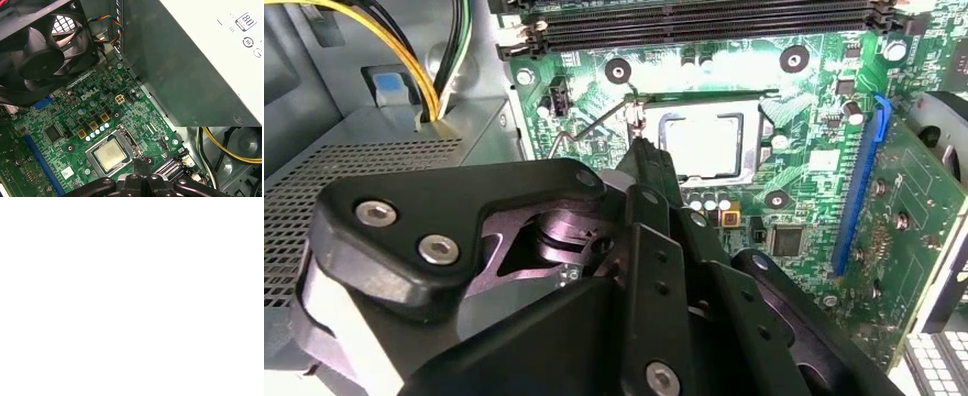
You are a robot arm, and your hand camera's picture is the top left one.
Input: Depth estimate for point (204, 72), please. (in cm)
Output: 10.1 centimeters.
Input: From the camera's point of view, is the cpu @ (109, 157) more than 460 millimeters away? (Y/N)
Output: N.
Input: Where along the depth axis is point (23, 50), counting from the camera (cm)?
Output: 11.4 centimeters.
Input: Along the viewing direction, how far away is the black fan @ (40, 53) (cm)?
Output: 11.8 centimeters.
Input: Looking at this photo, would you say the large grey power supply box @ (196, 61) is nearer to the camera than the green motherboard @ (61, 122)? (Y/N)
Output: Y.
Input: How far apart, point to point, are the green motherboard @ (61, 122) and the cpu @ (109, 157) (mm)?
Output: 81 millimeters.
